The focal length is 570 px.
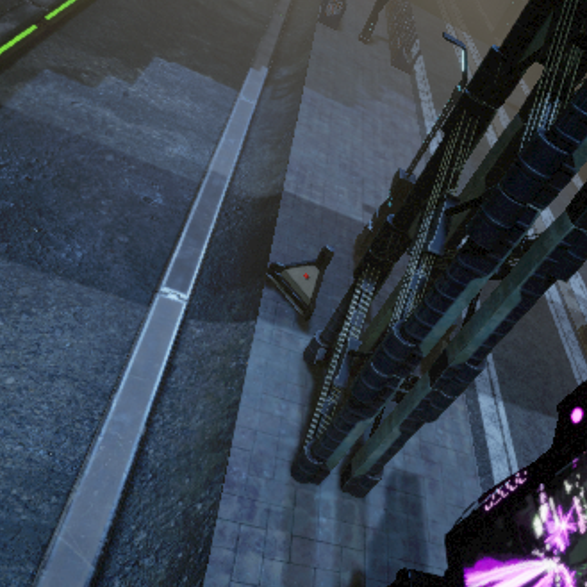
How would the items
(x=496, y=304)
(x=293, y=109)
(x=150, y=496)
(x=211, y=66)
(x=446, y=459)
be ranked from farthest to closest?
(x=211, y=66) > (x=293, y=109) > (x=446, y=459) > (x=150, y=496) > (x=496, y=304)

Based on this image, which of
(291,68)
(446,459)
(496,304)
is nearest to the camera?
(496,304)

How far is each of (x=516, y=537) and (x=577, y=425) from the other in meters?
1.32

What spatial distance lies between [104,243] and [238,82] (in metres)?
11.1

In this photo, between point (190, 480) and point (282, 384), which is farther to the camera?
point (282, 384)

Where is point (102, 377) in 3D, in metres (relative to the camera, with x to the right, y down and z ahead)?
(-3.41, 1.54, 10.94)

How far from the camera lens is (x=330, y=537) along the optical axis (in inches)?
356

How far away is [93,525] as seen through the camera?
836 cm

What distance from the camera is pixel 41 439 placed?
9749mm

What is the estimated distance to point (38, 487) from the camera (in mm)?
9206

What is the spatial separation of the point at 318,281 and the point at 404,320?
16.6 feet

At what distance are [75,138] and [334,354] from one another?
32.9 ft

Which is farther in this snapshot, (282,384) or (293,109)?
(293,109)

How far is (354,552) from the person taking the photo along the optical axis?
9.00 metres

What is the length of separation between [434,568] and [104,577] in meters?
5.12

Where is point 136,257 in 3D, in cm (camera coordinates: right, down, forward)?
(-345, -80, 1342)

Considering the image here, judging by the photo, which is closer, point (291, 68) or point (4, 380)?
point (4, 380)

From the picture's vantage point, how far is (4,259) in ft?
39.5

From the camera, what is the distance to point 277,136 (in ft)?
62.7

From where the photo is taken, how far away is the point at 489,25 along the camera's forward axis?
151ft

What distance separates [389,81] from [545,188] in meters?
22.0

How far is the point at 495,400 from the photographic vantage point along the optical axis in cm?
1285

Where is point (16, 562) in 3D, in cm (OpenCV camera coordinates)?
(-376, 374, 841)
